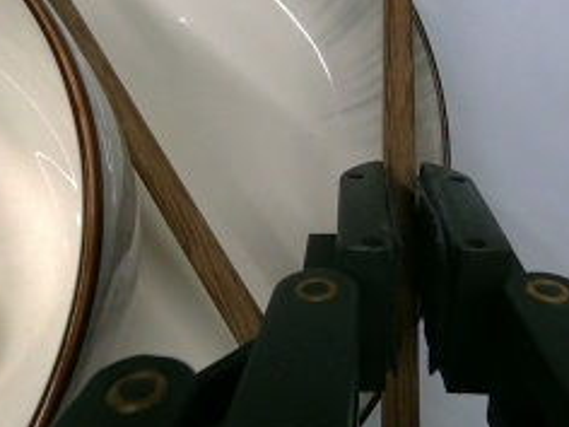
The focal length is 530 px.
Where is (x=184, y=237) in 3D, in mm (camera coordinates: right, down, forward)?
(-23, 6, 129)

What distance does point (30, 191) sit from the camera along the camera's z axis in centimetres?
12.4

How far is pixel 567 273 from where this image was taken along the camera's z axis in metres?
0.14

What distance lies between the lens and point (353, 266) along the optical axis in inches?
2.98

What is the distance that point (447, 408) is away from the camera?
13.1cm

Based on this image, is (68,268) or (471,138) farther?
(471,138)

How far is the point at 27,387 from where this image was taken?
0.12 m

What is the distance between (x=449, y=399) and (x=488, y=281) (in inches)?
2.80

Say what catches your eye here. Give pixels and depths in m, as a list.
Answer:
- plate (244, 44): 0.136 m
- thin wooden chopstick (399, 44): 0.098 m

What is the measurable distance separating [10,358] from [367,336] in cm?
8.1

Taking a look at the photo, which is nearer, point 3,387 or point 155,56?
point 3,387

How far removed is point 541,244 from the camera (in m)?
0.14

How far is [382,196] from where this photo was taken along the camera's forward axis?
9.0 centimetres

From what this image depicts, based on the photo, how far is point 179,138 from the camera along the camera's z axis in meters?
0.14

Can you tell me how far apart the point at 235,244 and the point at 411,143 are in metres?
0.05

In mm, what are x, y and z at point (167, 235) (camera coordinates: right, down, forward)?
(-27, 5, 131)

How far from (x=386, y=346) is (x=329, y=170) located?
0.203ft
